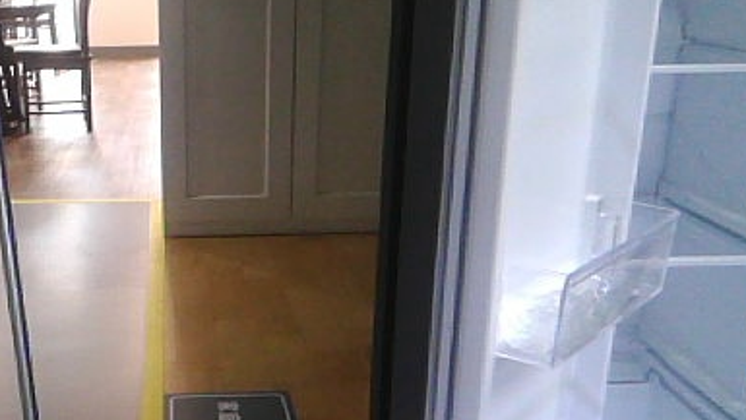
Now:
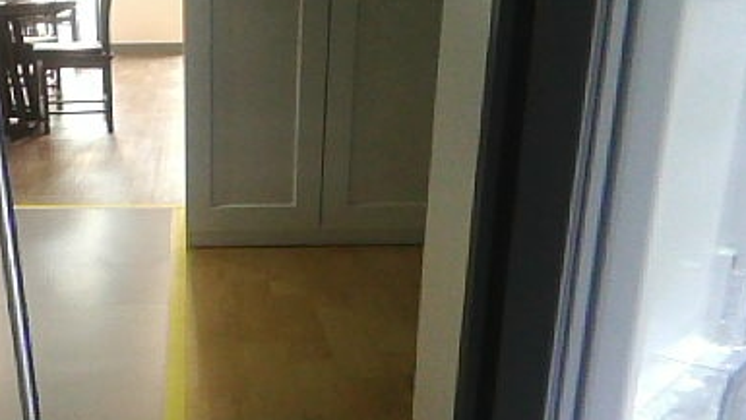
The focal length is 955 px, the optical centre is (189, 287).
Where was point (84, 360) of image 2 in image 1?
[67, 339]
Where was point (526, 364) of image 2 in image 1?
[418, 277]
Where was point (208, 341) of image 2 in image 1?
[183, 321]
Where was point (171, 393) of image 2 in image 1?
[149, 367]
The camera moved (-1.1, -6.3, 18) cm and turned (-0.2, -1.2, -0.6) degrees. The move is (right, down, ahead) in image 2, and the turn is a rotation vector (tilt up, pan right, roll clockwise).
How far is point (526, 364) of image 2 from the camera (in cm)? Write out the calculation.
Match in image 1: (418, 277)
Lens distortion: small
Corrected for the turn = (418, 277) rotated by (0.2, 1.2, 0.6) degrees = (439, 276)
Disparity in y = 276 - 364 = -88 px
Pixels from centre = 276 - 287 = -11 px
Depth = (focal length * move down - pixels from centre * move ahead) / disparity = (955 * (-6.3) - (-11) * 18) / (-88) = (-6016.5 - (-198)) / (-88) = -5818.5 / (-88) = 66.1 cm
